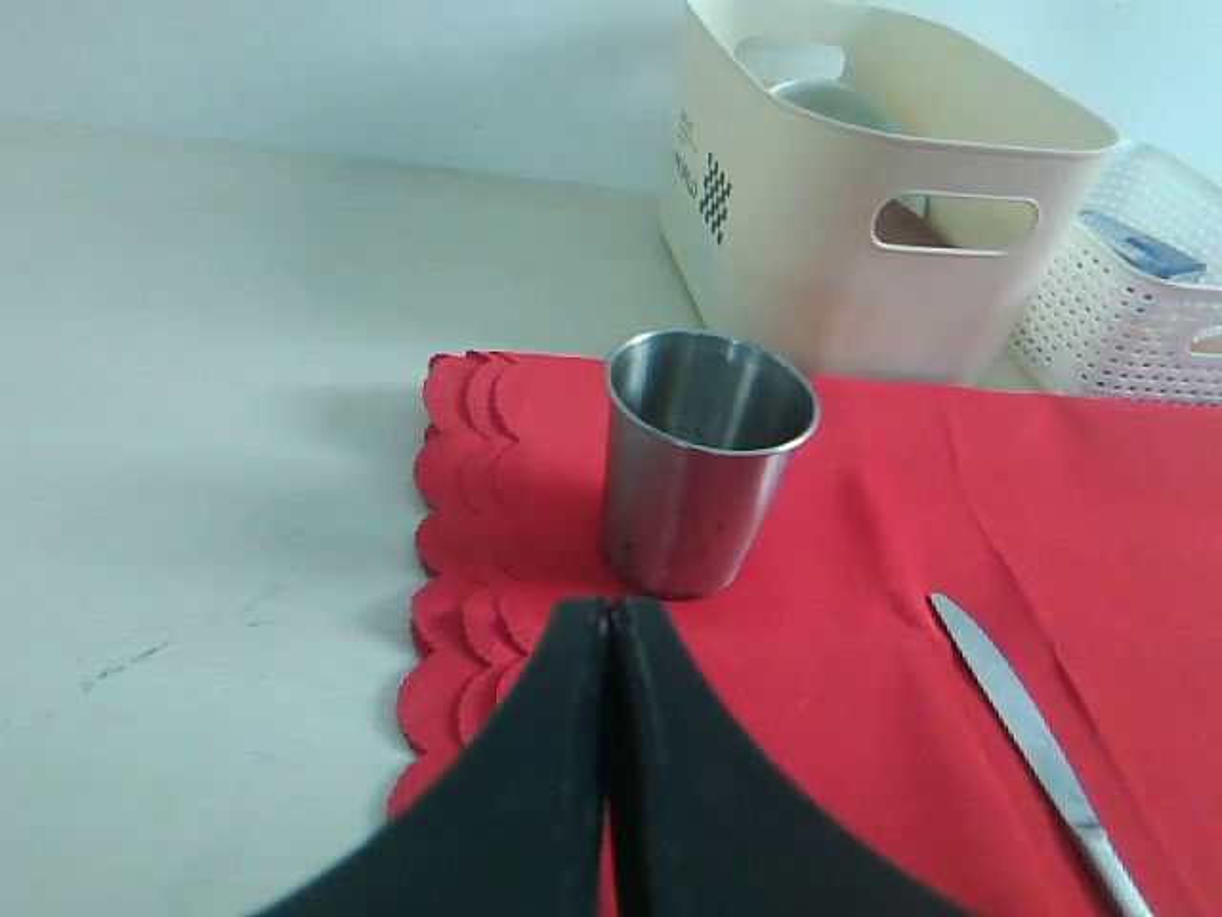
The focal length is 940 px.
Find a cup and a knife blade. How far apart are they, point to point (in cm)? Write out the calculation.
Cup: at (707, 459), depth ≈ 29.7 cm
Knife blade: at (1041, 736), depth ≈ 32.7 cm
Gap in the image plane ≈ 15.2 cm
Depth gap = 32.7 - 29.7 = 3.0 cm
Total distance = √(gap in the image plane² + depth gap²) = √(15.2² + 3.0²) = 15.5 cm
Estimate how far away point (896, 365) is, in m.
0.47
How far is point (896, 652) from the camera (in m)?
0.35
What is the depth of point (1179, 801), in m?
0.32
